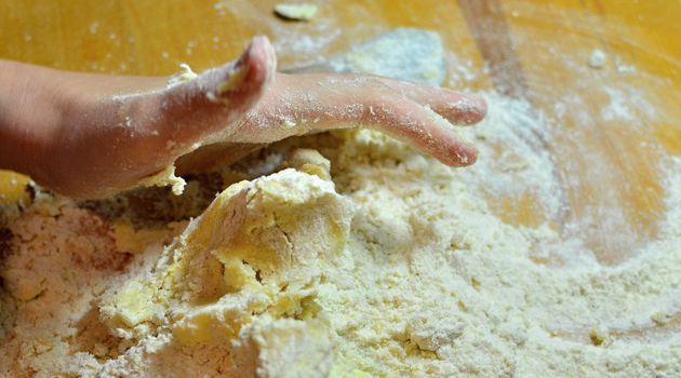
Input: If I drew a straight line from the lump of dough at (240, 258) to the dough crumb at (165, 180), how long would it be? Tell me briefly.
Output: Somewhere around 61 mm.
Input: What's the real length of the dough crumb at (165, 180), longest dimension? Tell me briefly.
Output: Approximately 21 mm.
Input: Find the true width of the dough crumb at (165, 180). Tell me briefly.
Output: 10 mm, roughly.
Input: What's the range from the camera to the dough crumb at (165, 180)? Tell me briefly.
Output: 478 mm or so.
